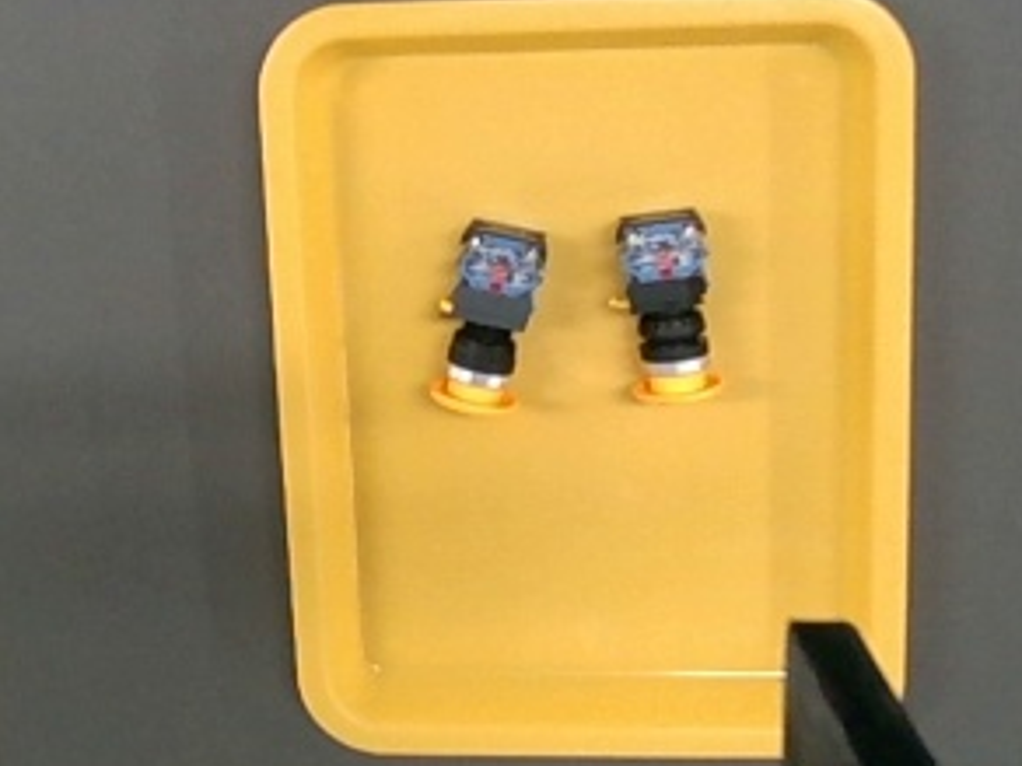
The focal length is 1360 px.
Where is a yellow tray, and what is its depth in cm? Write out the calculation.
Position in the image: (561, 575)
Opposite edges: (278, 372), (908, 372)
Size in the image = 908 − 278 = 630 px
Real size ≈ 26.5 cm
Distance from the camera = focal length × real size / size in the image = 1360 × 26.5 / 630 = 57.2 cm
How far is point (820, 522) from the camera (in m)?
0.597
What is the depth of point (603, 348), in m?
0.594
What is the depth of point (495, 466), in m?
0.608
